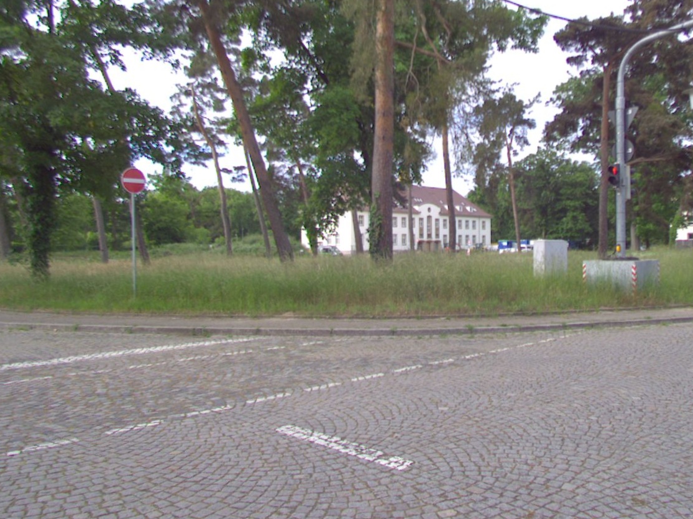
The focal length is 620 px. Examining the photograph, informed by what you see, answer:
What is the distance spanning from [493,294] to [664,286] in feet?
14.8

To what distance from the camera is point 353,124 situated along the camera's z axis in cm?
2154

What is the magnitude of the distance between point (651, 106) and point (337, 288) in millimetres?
19911

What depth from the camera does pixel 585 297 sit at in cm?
1411

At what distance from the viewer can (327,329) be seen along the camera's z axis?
39.6 feet

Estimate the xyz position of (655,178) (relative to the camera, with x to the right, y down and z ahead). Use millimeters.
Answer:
(15286, -3885, 28999)

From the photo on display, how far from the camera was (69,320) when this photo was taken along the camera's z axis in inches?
585

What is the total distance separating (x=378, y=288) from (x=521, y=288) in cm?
331

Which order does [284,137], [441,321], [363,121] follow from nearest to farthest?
[441,321]
[363,121]
[284,137]

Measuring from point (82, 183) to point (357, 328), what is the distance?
1049 centimetres

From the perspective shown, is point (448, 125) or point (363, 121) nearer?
point (448, 125)

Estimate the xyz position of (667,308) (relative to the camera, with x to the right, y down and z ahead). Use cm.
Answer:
(754, 114, 1383)

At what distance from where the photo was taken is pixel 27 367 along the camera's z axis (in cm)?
906

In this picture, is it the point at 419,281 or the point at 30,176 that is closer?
the point at 419,281

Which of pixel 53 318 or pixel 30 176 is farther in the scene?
pixel 30 176

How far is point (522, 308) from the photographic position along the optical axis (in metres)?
13.2

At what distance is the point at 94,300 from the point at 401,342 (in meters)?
8.33

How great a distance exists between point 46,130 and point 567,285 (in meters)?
15.2

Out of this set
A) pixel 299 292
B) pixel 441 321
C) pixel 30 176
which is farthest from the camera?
pixel 30 176

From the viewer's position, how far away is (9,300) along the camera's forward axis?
1761 centimetres

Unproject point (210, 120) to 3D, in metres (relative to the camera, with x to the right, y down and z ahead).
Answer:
(-12.20, -12.36, 58.14)

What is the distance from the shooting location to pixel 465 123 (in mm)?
14801

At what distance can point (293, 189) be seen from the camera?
6988 centimetres
